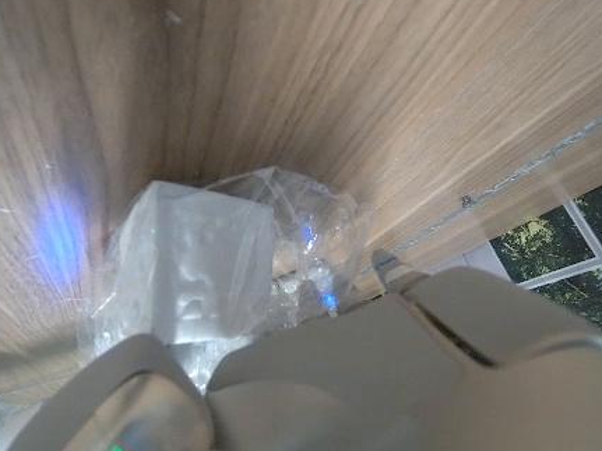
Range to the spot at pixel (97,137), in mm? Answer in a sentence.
The distance between the lens and the spot at pixel (97,137) is 64 millimeters.
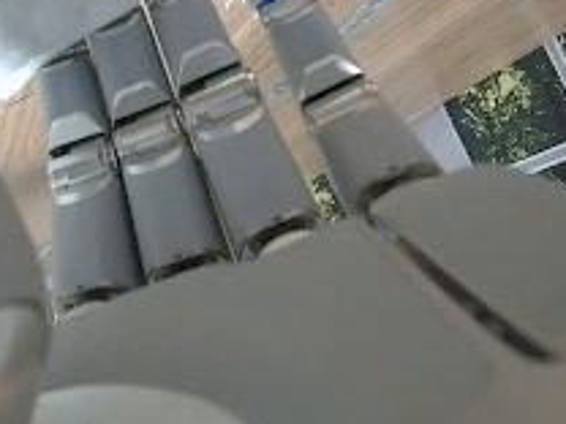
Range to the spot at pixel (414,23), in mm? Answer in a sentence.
The distance between the lens and the spot at pixel (414,23) is 414 millimeters.
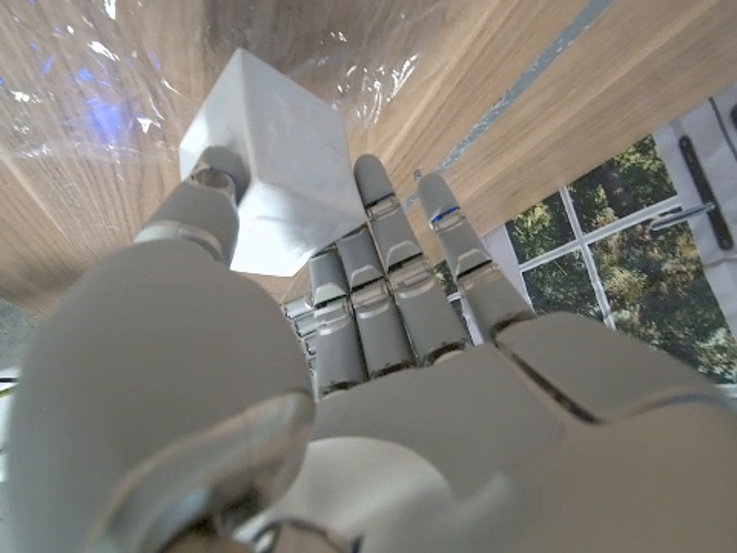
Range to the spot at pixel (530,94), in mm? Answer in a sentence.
The distance between the lens and the spot at pixel (530,94) is 303 millimeters.
